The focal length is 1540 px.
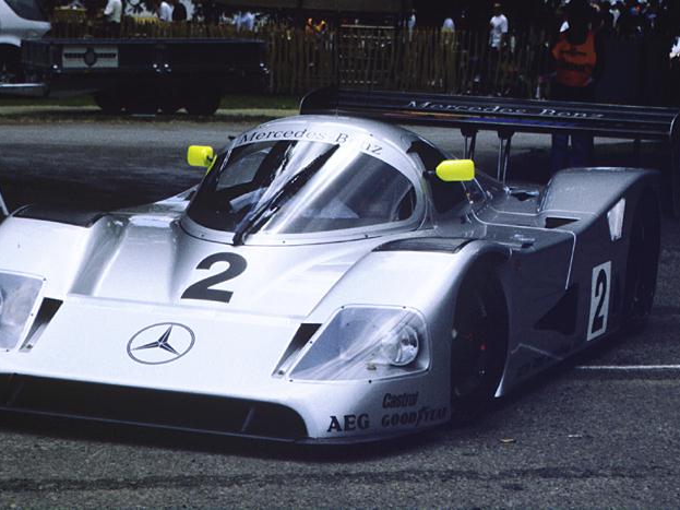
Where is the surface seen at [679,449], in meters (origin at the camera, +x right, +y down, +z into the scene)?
(1.24, 0.71, 5.64)

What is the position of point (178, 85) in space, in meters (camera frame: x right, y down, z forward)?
(-2.35, -2.47, 22.45)

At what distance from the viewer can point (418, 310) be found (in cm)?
553

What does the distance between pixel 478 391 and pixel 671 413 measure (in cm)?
83

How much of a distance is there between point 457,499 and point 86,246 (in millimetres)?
2049

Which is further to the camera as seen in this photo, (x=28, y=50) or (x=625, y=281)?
(x=28, y=50)

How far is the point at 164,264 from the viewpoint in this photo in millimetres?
6199

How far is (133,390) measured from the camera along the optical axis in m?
5.37

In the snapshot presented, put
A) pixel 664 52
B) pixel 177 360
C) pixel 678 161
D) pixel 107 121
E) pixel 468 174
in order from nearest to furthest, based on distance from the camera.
pixel 177 360 → pixel 468 174 → pixel 678 161 → pixel 664 52 → pixel 107 121

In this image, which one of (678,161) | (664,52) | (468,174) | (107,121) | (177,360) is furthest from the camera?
(107,121)

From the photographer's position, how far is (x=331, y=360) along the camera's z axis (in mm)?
5418

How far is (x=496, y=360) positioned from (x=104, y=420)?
160cm

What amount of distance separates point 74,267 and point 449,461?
1.70 m

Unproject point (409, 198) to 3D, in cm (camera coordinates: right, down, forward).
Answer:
(30, -25, 673)

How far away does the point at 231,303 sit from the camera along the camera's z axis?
585 cm

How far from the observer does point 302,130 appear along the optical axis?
6.97 m

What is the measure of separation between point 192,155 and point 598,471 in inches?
115

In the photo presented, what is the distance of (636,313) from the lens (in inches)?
313

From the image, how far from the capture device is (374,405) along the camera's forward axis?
536cm

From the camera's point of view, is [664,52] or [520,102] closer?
[520,102]

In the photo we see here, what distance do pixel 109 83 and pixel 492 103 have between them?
13.2 metres

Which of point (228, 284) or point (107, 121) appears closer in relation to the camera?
point (228, 284)

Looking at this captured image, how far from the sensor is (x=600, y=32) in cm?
1386
